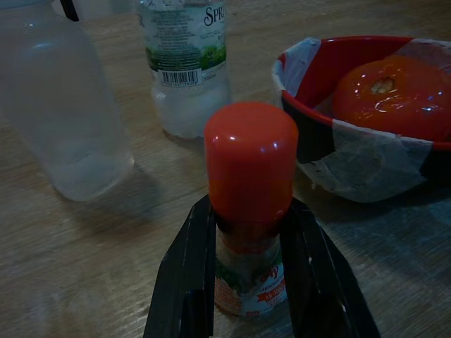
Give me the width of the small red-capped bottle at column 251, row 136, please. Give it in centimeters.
2.2 centimeters
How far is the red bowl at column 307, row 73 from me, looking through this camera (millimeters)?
196 millimeters
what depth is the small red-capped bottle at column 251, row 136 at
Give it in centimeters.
7.1 centimeters
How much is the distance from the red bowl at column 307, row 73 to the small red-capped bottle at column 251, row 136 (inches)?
5.8 inches
